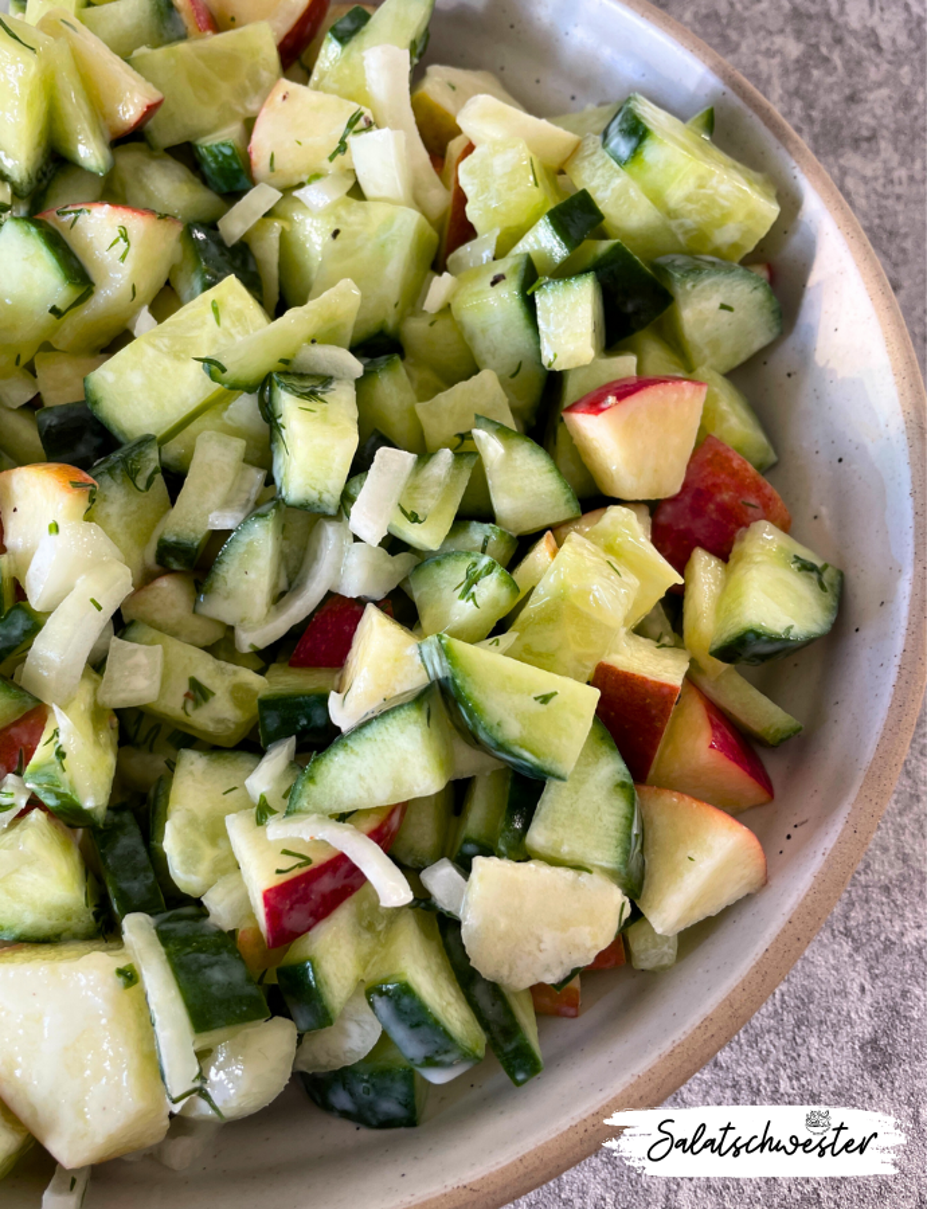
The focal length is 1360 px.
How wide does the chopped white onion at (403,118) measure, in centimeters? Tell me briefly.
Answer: That'd be about 1.0 cm.
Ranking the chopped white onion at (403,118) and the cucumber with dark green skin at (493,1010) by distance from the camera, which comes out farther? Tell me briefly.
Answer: The chopped white onion, I'd say.
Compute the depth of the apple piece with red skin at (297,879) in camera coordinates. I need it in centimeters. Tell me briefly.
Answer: It's roughly 18.0 cm from the lens.
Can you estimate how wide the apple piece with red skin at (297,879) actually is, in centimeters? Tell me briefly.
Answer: I'd estimate 1.7 cm.
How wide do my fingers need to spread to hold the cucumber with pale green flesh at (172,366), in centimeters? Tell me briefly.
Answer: About 1.4 cm.
